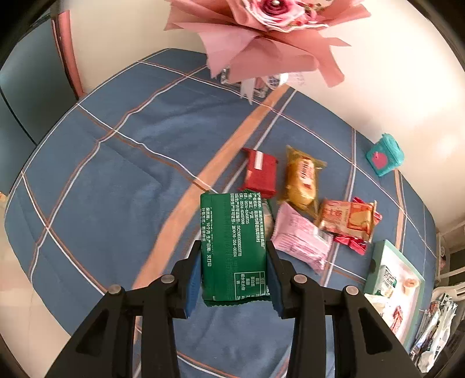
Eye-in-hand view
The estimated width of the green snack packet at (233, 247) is 0.038 metres.
